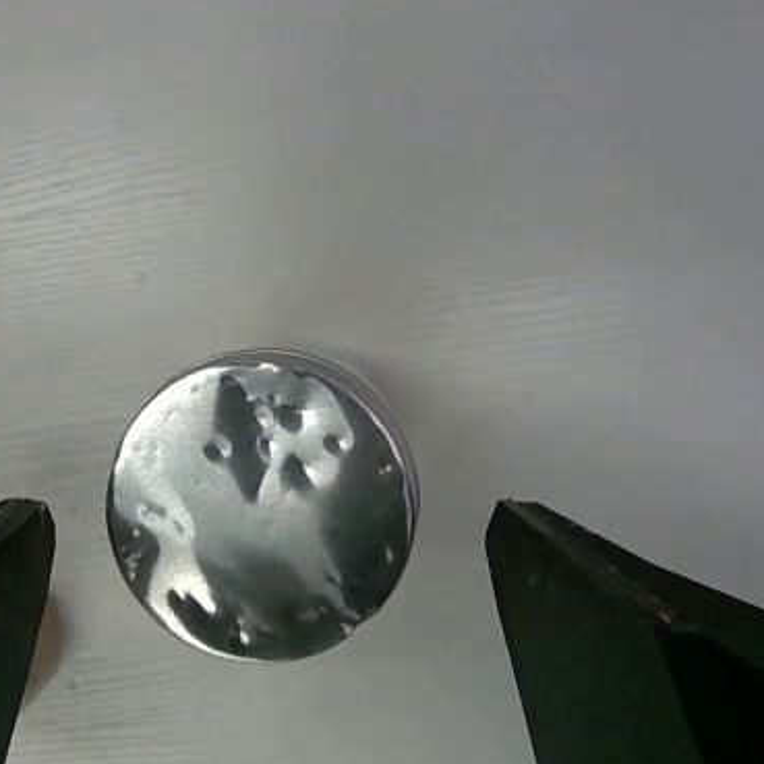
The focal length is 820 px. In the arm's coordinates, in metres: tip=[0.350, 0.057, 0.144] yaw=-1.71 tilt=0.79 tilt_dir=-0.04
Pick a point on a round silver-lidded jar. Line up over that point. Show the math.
Round silver-lidded jar: at (261, 489)
Where the gripper would land: (266, 518)
Gap right in the image ≈ -0.001 m
Gap up in the image ≈ 0.006 m
Image right, in the arm's axes = (cos(yaw), sin(yaw)) = (cos(-1.71), sin(-1.71)) = (-0.139, -0.990)
Image up, in the arm's axes = (-sin(yaw), cos(yaw)) = (0.990, -0.139)
Move = gap right · image right + gap up · image up = -0.001 · (-0.139, -0.990) + 0.006 · (0.990, -0.139) = (0.006, 0.000) m
New position = tip + move = (0.350, 0.057) + (0.006, 0.000) = (0.356, 0.057) m
Distance to move = √(0.006² + 0.000²) = 0.006 m
Lined up before moving (within 0.02 m)? 0.006 < 0.02, so yes
